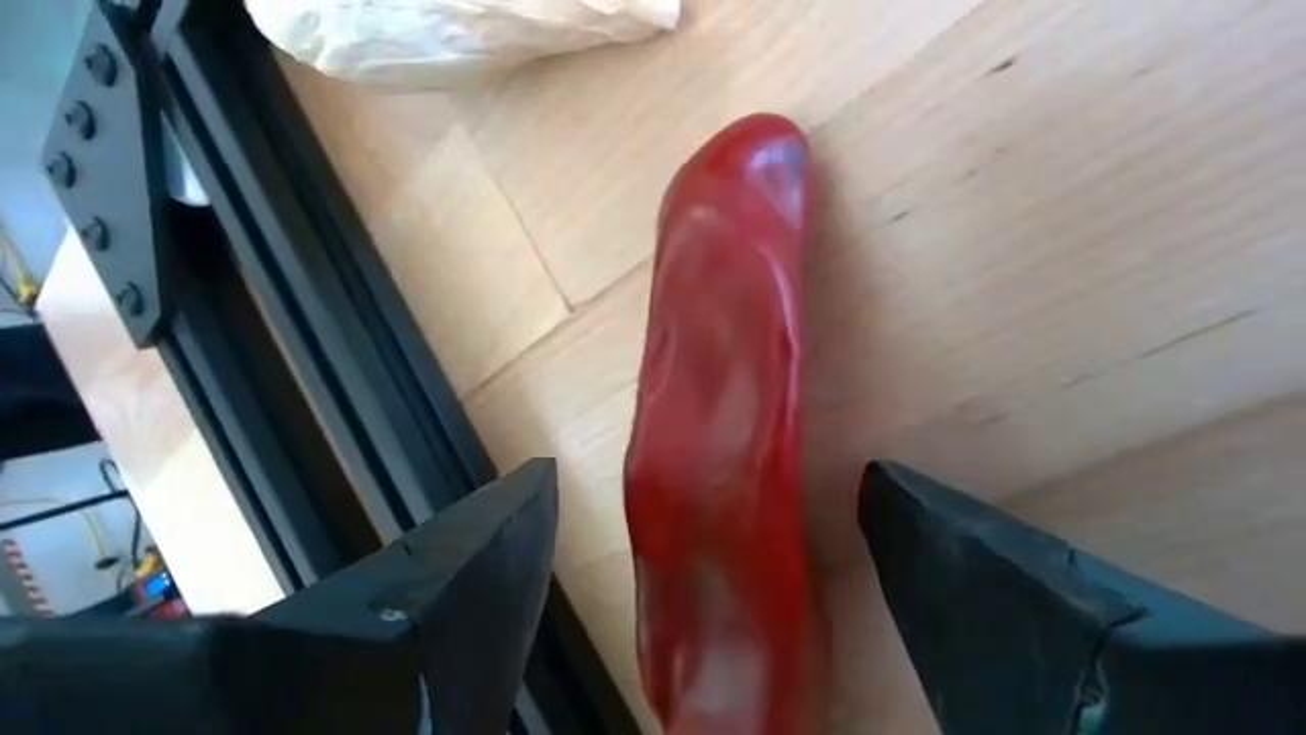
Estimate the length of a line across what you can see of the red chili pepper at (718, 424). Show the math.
Physical span ≈ 2.3 cm
Edge pixels: (634, 425), (798, 424)
Apparent span = √((798 - 634)² + (425 - 424)²) = 164 px
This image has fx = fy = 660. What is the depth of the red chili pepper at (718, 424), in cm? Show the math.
Distance from the camera = focal length · physical span / apparent span = 660 · 2.3 / 164 = 9.3 cm
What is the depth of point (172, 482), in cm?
23.6
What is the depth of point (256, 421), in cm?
17.2
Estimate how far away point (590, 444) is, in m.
0.14
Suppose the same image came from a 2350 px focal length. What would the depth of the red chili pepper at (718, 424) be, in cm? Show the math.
Distance from the camera = focal length · physical span / apparent span = 2350 · 2.3 / 164 = 33.0 cm
